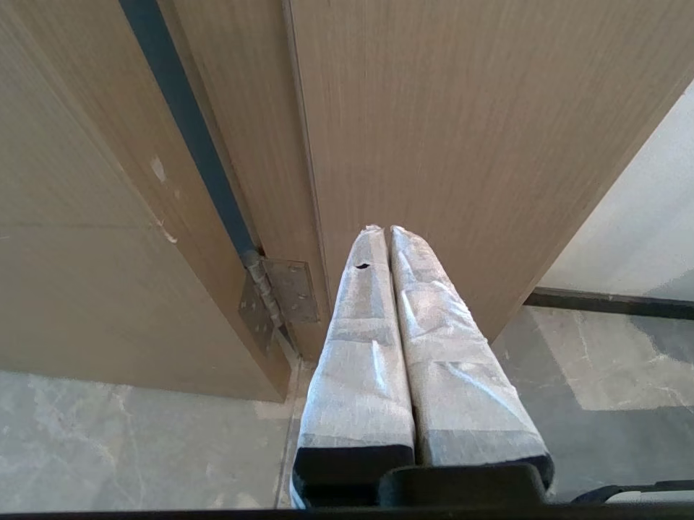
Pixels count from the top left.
[request] Give the depth of the point at x=179, y=144 relative to the camera.
[reply] 280 millimetres
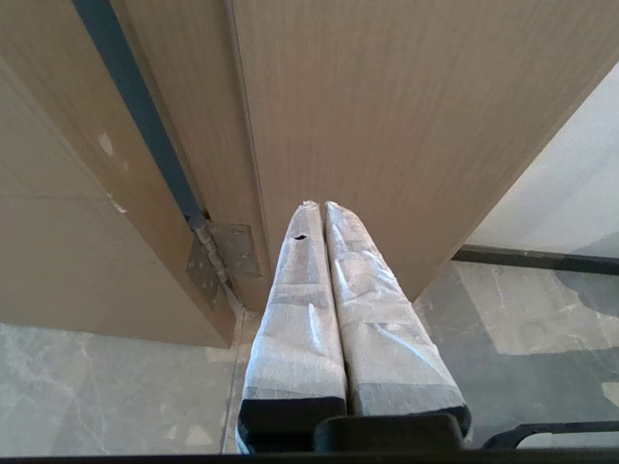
[request] Give the depth of the point at x=245, y=303 relative to the camera.
[reply] 674 millimetres
